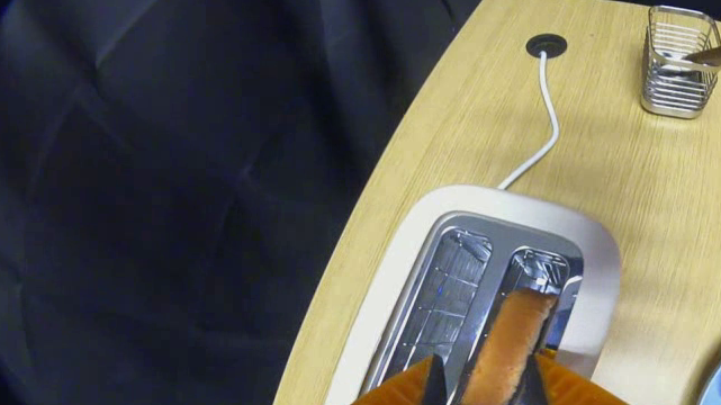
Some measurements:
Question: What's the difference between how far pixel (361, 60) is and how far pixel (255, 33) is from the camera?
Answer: The additional distance from the camera to pixel (361, 60), beyond pixel (255, 33), is 15.6 centimetres.

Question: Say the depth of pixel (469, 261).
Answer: Measured from the camera, pixel (469, 261) is 19.3 centimetres away.

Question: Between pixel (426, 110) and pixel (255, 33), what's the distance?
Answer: The Euclidean distance from pixel (426, 110) to pixel (255, 33) measures 42.7 centimetres.

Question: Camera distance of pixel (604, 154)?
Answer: From the lens, pixel (604, 154) is about 31.5 centimetres away.

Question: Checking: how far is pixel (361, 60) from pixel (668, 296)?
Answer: The straight-line distance between pixel (361, 60) and pixel (668, 296) is 78.9 centimetres.

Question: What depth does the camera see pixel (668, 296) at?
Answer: Seen from the camera, pixel (668, 296) lies at a depth of 22.8 centimetres.

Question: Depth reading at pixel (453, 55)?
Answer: From the lens, pixel (453, 55) is about 49.5 centimetres away.

